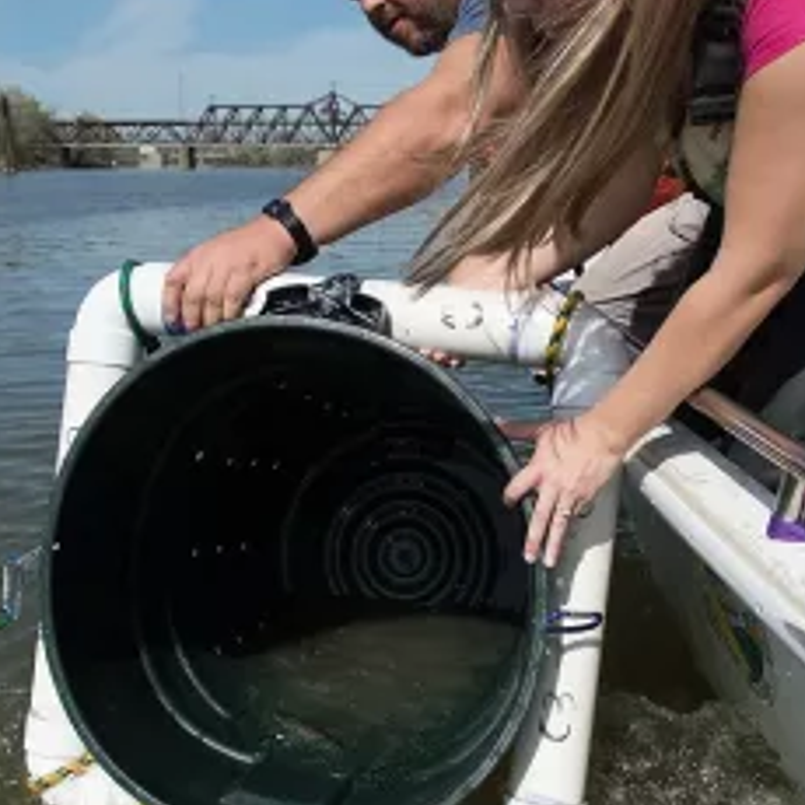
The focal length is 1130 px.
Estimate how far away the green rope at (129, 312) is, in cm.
233.4
